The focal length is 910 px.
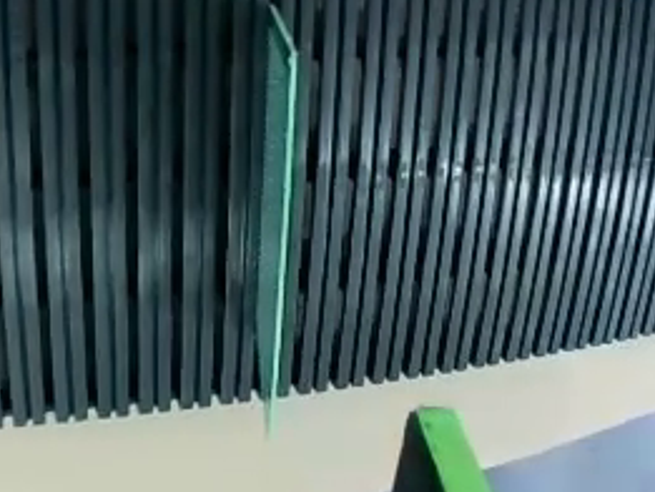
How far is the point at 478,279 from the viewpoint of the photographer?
0.363 metres

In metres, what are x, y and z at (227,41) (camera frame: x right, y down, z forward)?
(-0.032, -0.067, 0.287)

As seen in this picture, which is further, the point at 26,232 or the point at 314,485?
the point at 314,485

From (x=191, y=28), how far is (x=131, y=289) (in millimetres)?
95

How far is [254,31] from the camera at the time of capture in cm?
28.7

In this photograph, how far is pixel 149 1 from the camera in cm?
27.0

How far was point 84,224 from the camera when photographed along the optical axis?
29.6 cm

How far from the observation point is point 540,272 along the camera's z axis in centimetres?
37.4

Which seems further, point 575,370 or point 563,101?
point 575,370

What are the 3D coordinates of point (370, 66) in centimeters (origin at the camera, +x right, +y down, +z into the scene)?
(1.6, -6.2, 30.8)

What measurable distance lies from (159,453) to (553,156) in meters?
0.202

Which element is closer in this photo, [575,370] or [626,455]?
[575,370]

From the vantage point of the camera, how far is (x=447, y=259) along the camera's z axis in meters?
0.354

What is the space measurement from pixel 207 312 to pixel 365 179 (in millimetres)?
75

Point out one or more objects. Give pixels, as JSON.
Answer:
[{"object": "board", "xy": [277, 214]}]

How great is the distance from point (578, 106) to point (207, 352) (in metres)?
0.174

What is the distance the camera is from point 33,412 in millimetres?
313

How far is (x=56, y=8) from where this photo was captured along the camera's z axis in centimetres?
26.2
